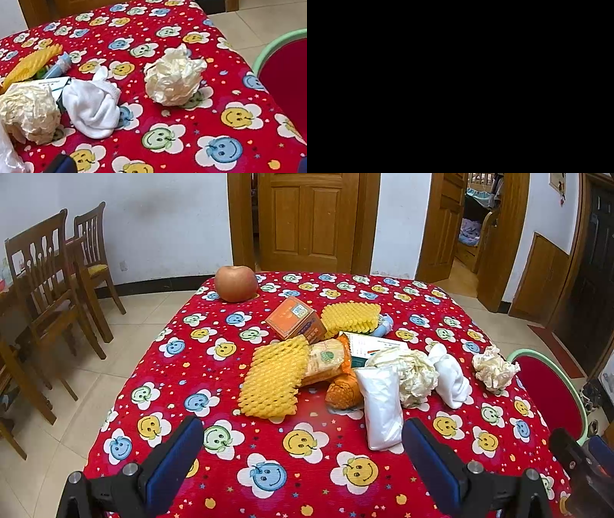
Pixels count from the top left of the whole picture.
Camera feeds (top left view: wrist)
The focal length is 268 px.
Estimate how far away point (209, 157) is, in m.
0.207
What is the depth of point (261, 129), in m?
0.224
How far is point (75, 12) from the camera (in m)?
1.876
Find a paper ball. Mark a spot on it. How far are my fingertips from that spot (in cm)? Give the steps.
Where the fingertips would meet: pixel (188, 153), depth ≈ 12.9 cm
Paper ball: pixel (175, 76), depth ≈ 24.1 cm
Ahead = object depth − fingertip depth = 24.1 − 12.9 = 11.2 cm
Right of the fingertips ≈ -1.1 cm
Down from the fingertips ≈ -4.0 cm
Straight-line distance = √(ahead² + right² + down²) = √(11.2² + (-1.1)² + (-4.0)²) = 11.9 cm
